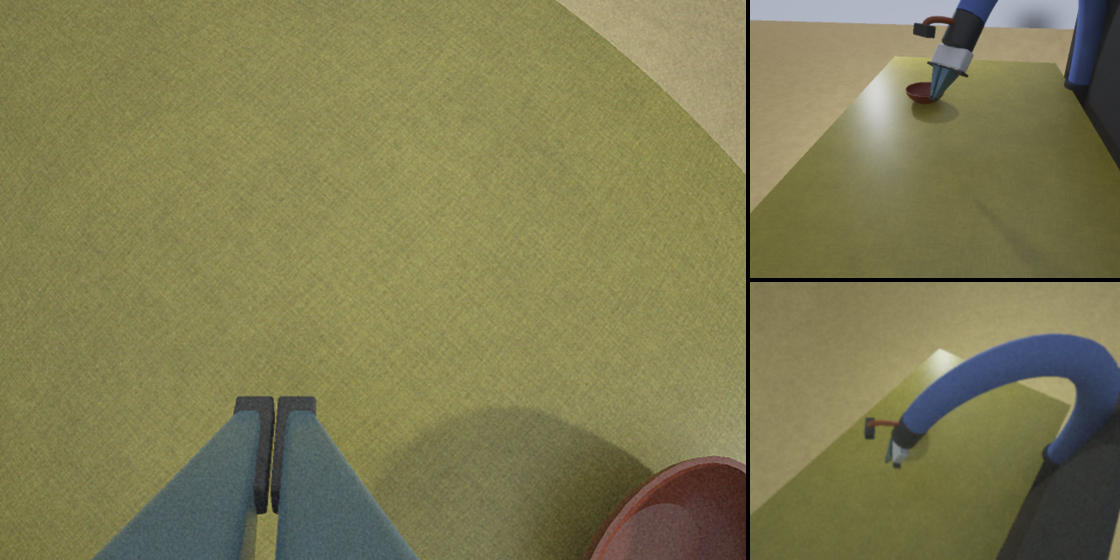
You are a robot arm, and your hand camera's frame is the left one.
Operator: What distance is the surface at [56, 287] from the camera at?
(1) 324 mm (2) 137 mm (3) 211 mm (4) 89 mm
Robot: (3)
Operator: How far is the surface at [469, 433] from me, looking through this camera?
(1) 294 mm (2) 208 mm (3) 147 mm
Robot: (2)
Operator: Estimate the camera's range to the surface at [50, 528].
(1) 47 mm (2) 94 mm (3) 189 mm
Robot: (3)
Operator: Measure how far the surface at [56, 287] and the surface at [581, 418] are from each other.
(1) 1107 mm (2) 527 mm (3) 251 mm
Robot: (3)
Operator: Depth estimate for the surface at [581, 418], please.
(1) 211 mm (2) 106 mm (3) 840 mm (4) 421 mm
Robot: (1)
